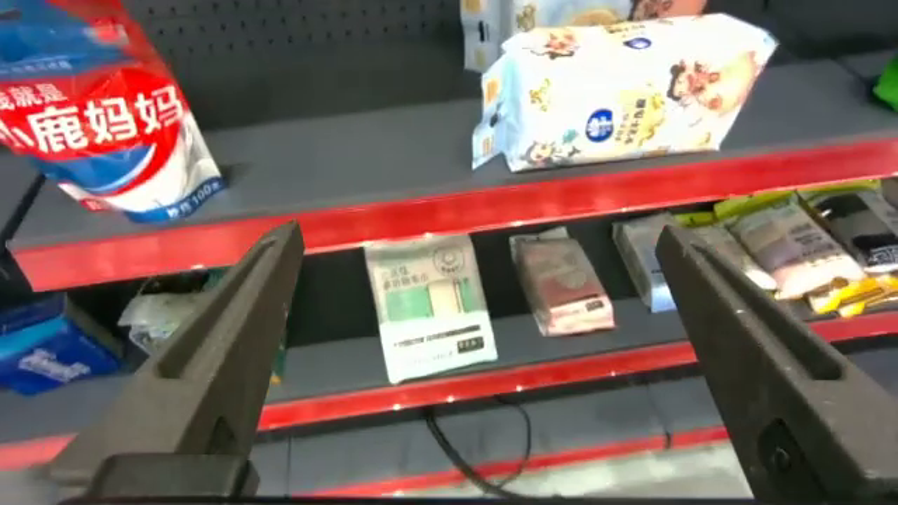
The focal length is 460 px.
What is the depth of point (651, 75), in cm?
37.5
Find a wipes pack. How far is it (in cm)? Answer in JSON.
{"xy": [625, 90], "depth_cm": 37.8}
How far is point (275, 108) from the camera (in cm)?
51.3
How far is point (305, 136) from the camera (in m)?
0.477
